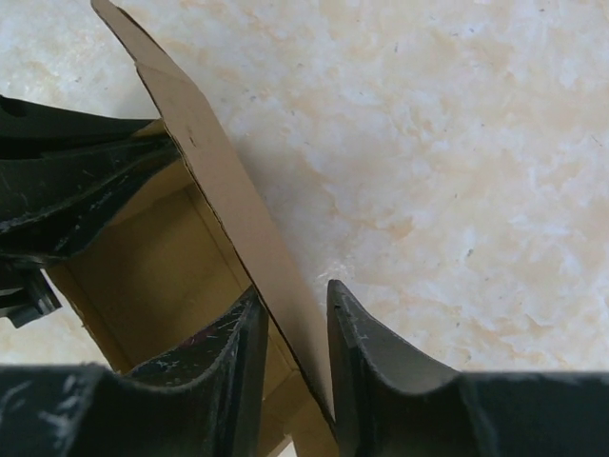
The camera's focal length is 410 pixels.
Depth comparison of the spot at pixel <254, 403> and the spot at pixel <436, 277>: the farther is the spot at pixel <436, 277>.
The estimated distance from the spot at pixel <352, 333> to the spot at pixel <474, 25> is 27.8 cm.
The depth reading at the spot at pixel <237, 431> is 7.9 cm.
